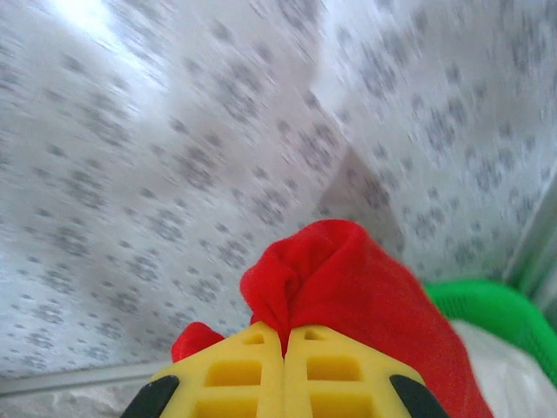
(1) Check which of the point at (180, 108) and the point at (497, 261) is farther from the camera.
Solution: The point at (497, 261).
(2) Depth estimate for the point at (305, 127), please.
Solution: About 299 millimeters.
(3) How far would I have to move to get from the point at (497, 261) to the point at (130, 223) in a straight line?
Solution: About 459 millimeters.
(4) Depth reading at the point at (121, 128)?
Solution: About 292 millimeters.
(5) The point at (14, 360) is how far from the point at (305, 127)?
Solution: About 626 millimeters.
